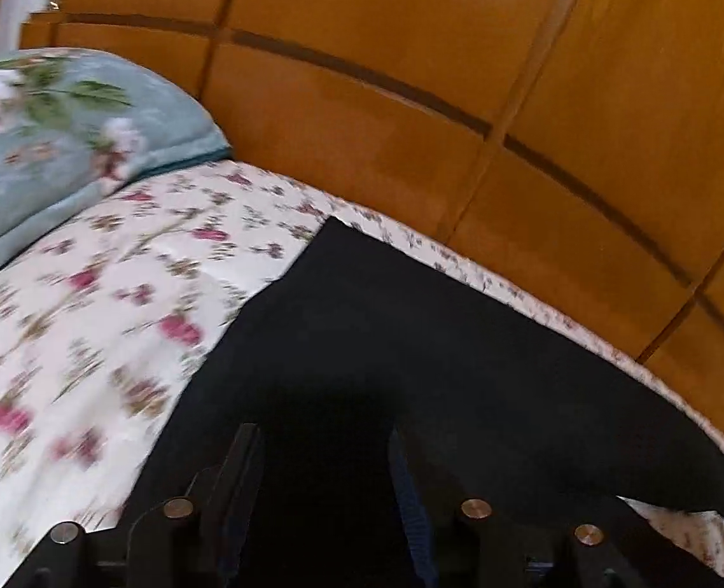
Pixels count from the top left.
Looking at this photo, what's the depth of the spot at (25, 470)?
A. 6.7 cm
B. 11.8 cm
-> B
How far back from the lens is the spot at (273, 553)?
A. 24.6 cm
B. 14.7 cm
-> B
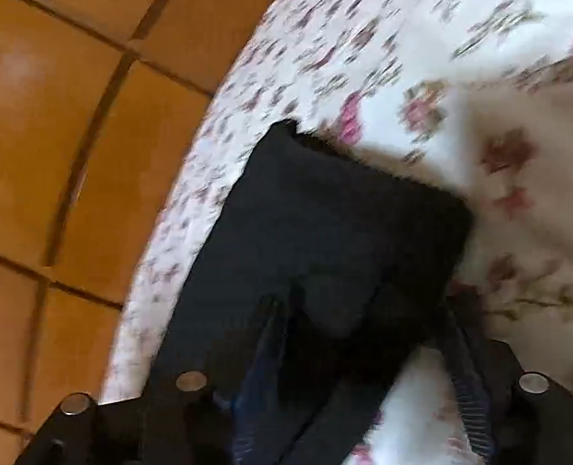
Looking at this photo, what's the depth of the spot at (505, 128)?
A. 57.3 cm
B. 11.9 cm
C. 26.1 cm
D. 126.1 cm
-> B
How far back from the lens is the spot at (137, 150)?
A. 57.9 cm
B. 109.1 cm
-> A
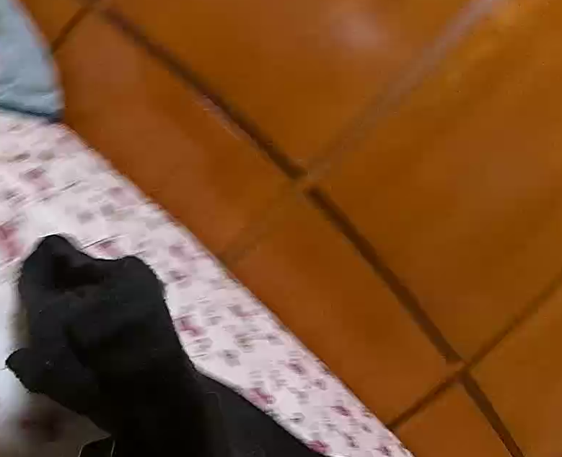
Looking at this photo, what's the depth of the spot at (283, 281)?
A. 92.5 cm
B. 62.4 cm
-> B
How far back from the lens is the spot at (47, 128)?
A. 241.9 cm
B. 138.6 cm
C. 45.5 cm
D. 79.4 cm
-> C
